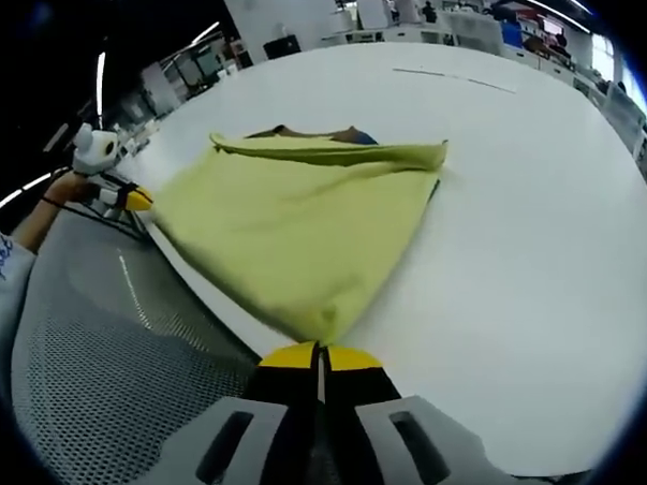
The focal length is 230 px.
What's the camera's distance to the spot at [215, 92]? about 87.1 centimetres
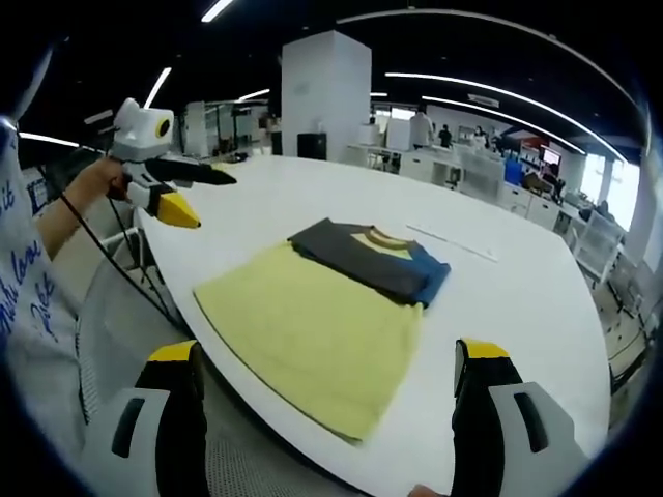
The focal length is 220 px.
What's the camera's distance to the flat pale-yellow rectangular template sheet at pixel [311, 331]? about 30.1 centimetres
